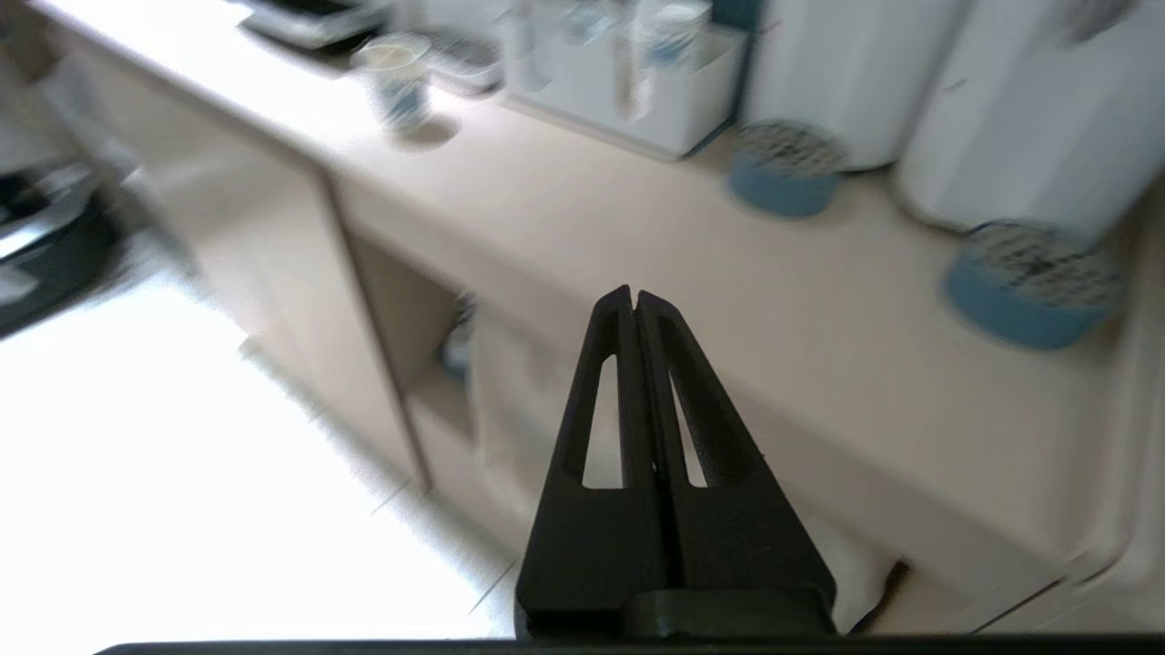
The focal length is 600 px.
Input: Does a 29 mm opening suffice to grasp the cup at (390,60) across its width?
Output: no
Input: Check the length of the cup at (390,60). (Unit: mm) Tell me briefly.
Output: The longest side of the cup at (390,60) is approximately 112 mm.
